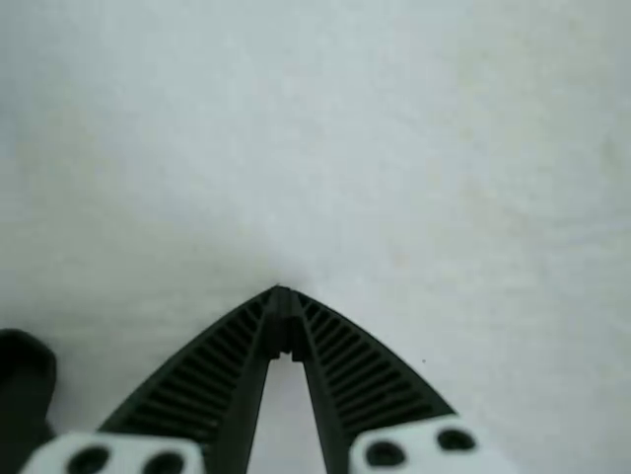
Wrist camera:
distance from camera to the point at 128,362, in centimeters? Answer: That's 13.0cm.
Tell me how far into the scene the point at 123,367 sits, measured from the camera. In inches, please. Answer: 5.1in.
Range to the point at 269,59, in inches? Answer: Depth: 4.4in.
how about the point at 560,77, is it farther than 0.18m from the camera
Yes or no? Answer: no
